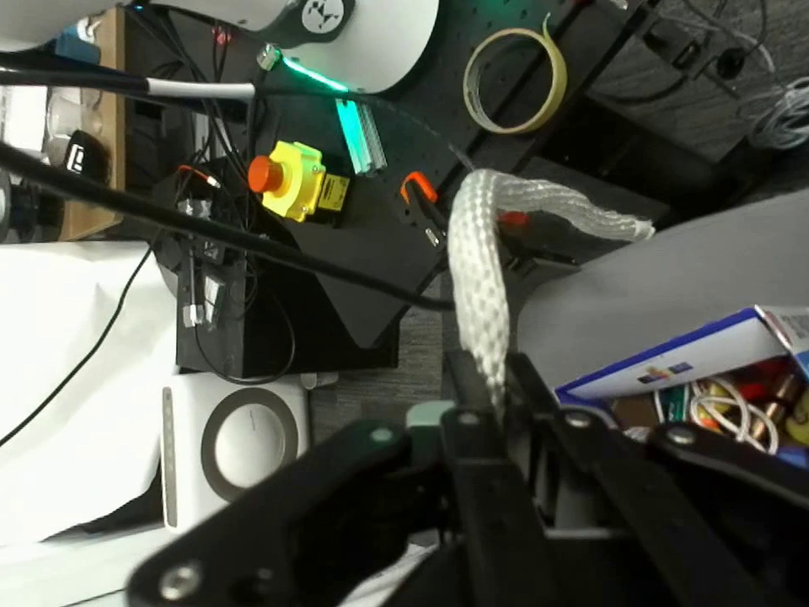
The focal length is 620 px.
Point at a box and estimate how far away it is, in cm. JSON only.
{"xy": [768, 331], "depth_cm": 44.0}
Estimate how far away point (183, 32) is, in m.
0.965
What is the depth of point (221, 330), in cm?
139.3
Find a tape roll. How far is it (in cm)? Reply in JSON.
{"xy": [510, 36], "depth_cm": 52.8}
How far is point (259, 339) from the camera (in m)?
1.361
